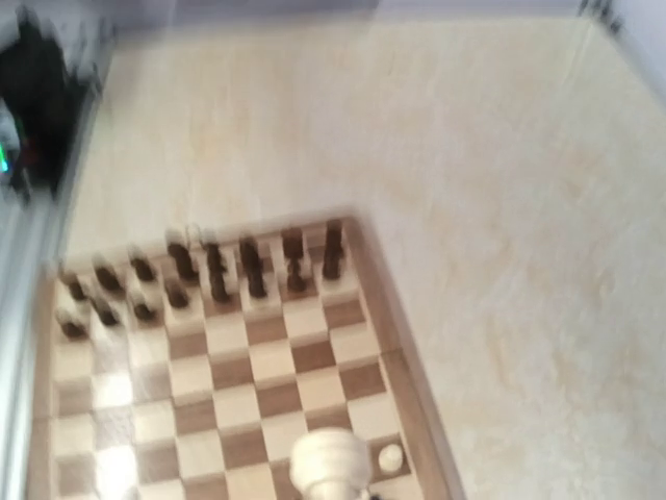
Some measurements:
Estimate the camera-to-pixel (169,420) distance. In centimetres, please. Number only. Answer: 36.0
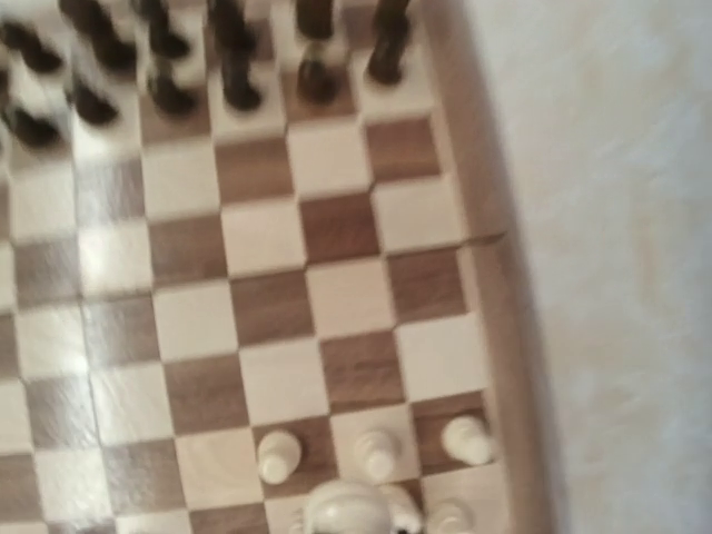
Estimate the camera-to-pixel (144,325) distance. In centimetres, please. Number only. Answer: 21.4
